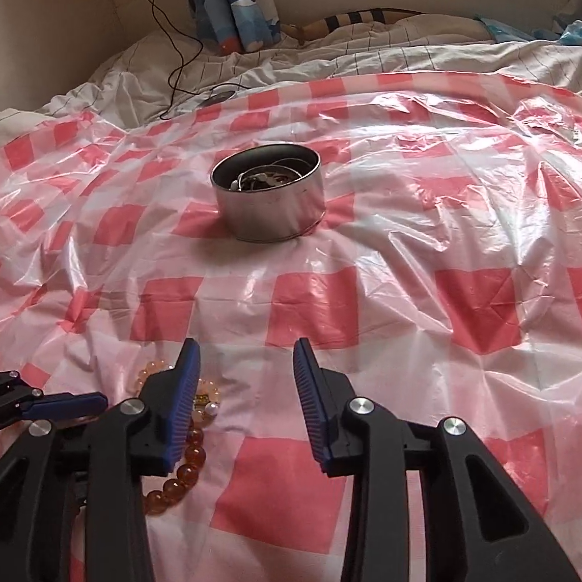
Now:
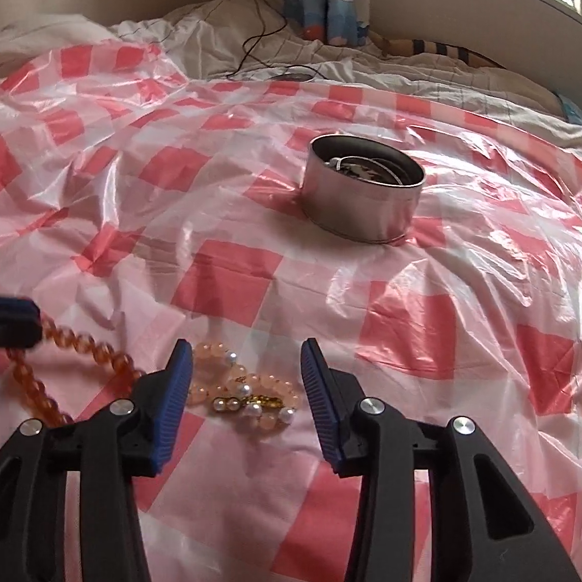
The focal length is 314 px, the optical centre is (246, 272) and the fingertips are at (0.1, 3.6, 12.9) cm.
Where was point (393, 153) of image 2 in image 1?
[292, 149]
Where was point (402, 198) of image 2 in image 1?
[298, 191]
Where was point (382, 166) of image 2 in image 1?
[283, 167]
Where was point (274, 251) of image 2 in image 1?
[196, 275]
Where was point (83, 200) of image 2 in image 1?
[55, 275]
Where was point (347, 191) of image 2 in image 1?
[247, 204]
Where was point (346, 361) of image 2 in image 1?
[257, 352]
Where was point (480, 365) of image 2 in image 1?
[384, 325]
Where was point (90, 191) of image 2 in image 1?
[59, 265]
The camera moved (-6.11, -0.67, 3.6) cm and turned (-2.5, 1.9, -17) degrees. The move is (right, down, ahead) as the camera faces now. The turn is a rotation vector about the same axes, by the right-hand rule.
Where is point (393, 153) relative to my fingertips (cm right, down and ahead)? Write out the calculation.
Same point in image 1: (292, 149)
Lens distortion: too large to triangulate
Depth by eye ≈ 24.5 cm
Right of the camera ≈ 13.1 cm
Down from the camera ≈ -10.7 cm
Offset = (right, down, depth) − fingertips = (13.1, -10.7, 24.5) − (0.1, 3.6, 12.9) = (13.0, -14.3, 11.6) cm
Is that point where the fingertips would close? no
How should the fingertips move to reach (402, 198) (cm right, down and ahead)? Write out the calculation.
Same point in image 1: (298, 191)
Lens distortion: too large to triangulate
Depth by eye ≈ 19.5 cm
Right of the camera ≈ 10.8 cm
Down from the camera ≈ -5.1 cm
Offset = (right, down, depth) − fingertips = (10.8, -5.1, 19.5) − (0.1, 3.6, 12.9) = (10.7, -8.7, 6.6) cm
Is that point where the fingertips would close? no
